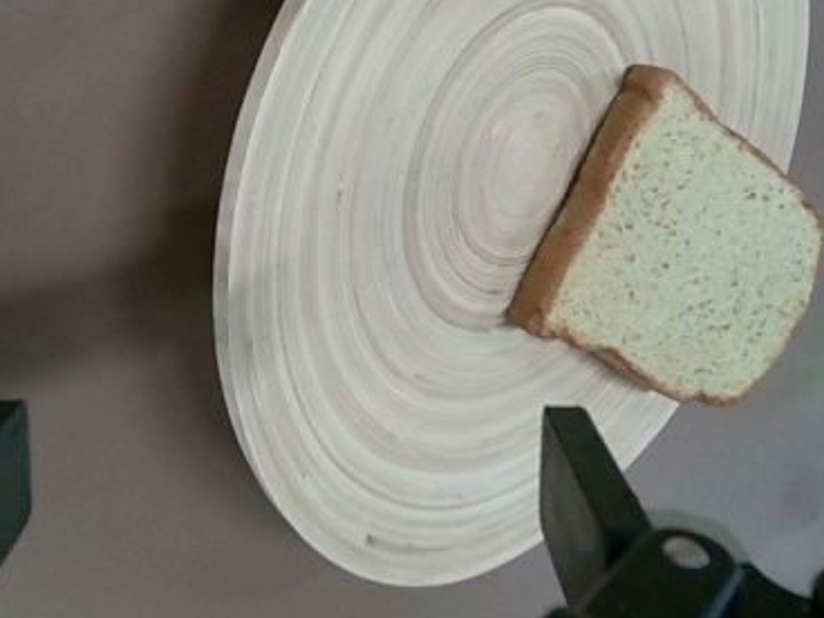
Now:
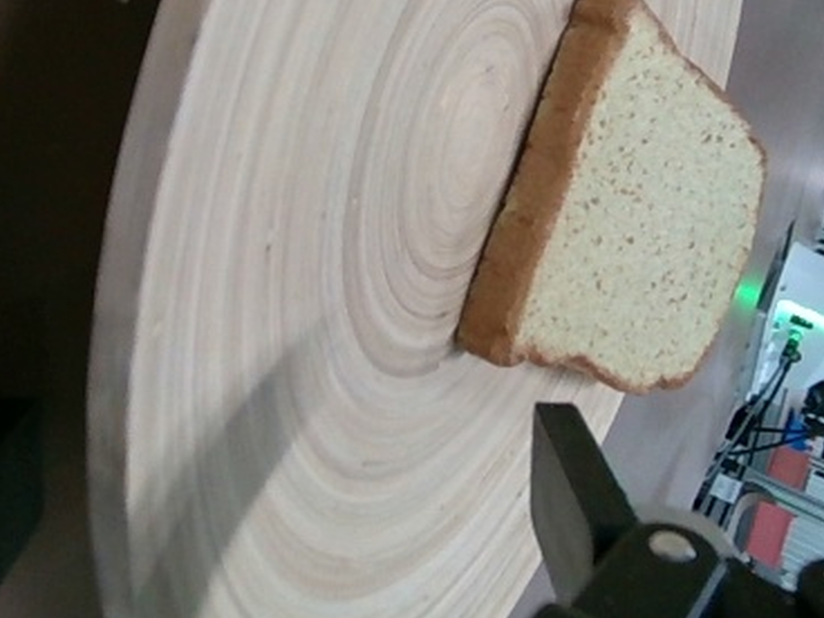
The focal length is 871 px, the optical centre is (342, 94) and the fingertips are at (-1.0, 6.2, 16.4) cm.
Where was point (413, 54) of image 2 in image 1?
[463, 94]
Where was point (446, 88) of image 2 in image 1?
[496, 122]
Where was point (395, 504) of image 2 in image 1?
[440, 418]
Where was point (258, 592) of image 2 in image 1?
[317, 409]
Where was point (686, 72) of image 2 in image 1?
[725, 138]
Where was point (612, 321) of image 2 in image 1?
[645, 328]
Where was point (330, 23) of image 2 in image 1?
[387, 64]
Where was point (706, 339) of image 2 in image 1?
[755, 373]
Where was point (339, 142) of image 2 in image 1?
[398, 141]
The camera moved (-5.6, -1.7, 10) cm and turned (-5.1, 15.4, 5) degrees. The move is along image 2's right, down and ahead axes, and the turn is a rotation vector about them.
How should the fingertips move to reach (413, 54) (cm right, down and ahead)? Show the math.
In image 1: (463, 94)
Lens distortion: small
With the camera's turn undone = (463, 94) rotated by (5.1, -15.4, -5) degrees = (224, 16)
Disparity in x = 224 - 413 = -189 px
Pixels from centre = 224 - 342 = -118 px
Depth = (focal length * move right - pixels from centre * move ahead) / disparity = (871 * (-5.6) - (-118) * 10) / (-189) = (-4877.6 - (-1180)) / (-189) = -3697.6 / (-189) = 19.6 cm
Right of the camera = (x - centre x) * depth / focal length = (413 - 342) * 19.6 / 871 = 1.6 cm
Down from the camera = (y - centre y) * depth / focal length = (54 - 94) * 19.6 / 871 = -0.9 cm
Offset = (right, down, depth) - fingertips = (1.6, -0.9, 19.6) - (-1.0, 6.2, 16.4) = (2.6, -7.1, 3.2) cm
Between the fingers? no
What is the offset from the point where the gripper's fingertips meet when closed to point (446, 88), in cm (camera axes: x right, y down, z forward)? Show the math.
In image 1: (496, 122)
Lens distortion: small
With the camera's turn undone = (496, 122) rotated by (5.1, -15.4, -5) degrees = (259, 41)
Disparity in x = 259 - 446 = -187 px
Pixels from centre = 259 - 342 = -83 px
Depth = (focal length * move right - pixels from centre * move ahead) / disparity = (871 * (-5.6) - (-83) * 10) / (-187) = (-4877.6 - (-830)) / (-187) = -4047.6 / (-187) = 21.6 cm
Right of the camera = (x - centre x) * depth / focal length = (446 - 342) * 21.6 / 871 = 2.6 cm
Down from the camera = (y - centre y) * depth / focal length = (88 - 94) * 21.6 / 871 = -0.1 cm
Offset = (right, down, depth) - fingertips = (2.6, -0.1, 21.6) - (-1.0, 6.2, 16.4) = (3.6, -6.3, 5.2) cm
Between the fingers? no
